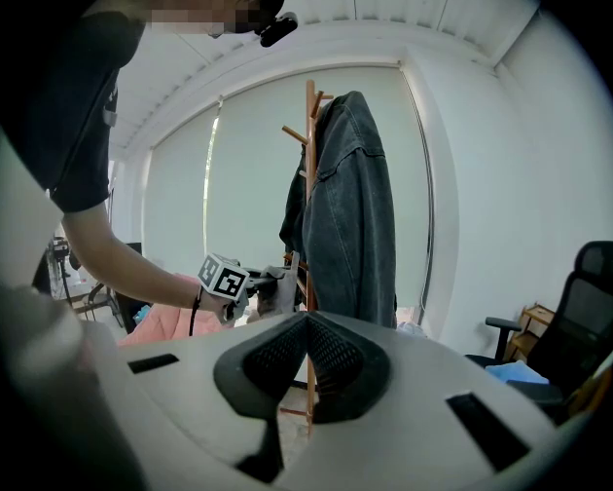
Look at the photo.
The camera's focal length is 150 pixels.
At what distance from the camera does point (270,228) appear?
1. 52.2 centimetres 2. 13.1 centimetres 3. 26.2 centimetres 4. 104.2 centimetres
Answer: 4.
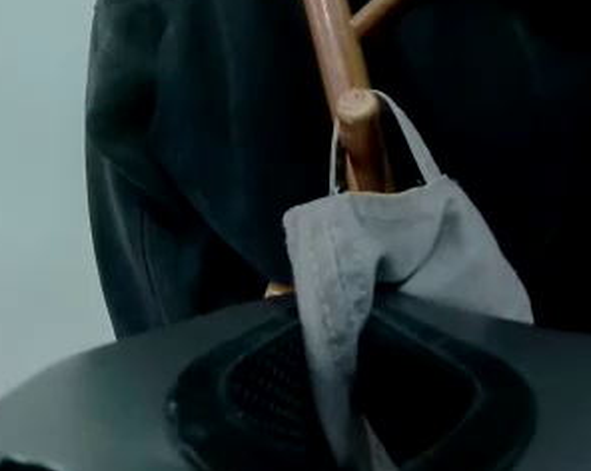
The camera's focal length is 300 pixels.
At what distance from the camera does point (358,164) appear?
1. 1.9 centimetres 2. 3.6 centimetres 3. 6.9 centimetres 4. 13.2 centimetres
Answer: 4.
